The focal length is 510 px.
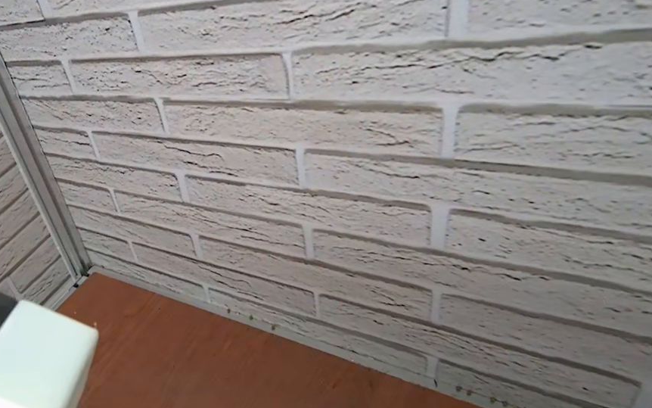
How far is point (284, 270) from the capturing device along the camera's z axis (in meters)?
0.651

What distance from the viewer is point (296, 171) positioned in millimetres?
566

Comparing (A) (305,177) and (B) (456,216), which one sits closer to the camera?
(B) (456,216)

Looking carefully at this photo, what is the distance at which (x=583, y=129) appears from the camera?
451 millimetres

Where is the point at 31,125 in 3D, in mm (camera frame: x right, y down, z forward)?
(-448, -122, 721)

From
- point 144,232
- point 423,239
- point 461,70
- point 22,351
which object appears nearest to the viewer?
point 22,351

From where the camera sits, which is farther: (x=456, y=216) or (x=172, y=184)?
(x=172, y=184)

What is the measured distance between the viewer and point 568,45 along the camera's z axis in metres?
0.426

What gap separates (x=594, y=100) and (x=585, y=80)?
15 millimetres

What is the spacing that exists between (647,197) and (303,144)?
264 mm

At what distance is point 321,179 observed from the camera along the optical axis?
55.9 cm

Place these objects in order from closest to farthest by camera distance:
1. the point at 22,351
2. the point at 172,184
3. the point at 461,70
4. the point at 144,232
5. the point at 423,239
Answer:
1. the point at 22,351
2. the point at 461,70
3. the point at 423,239
4. the point at 172,184
5. the point at 144,232

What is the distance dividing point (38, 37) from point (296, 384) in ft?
1.753

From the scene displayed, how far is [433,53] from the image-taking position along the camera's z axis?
18.02 inches

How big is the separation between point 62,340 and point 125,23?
0.531 meters

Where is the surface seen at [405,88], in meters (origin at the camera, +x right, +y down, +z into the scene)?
(0.057, -0.085, 0.480)

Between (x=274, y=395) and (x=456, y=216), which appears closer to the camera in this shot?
(x=456, y=216)

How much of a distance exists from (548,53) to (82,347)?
402 millimetres

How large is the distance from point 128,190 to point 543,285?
502 millimetres

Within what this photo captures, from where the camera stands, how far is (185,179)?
0.643 metres

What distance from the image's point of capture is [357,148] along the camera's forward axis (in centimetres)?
52.5

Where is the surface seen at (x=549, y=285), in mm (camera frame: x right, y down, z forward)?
(184, 72, 524)

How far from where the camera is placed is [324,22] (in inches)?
18.71
